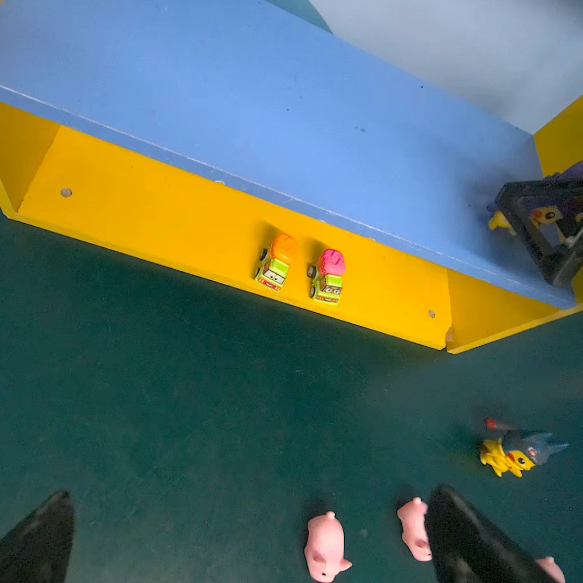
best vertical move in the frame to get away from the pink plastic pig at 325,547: up
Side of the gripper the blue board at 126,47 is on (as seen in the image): left
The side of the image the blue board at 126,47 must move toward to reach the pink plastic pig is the right.
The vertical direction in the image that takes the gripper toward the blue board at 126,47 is up.
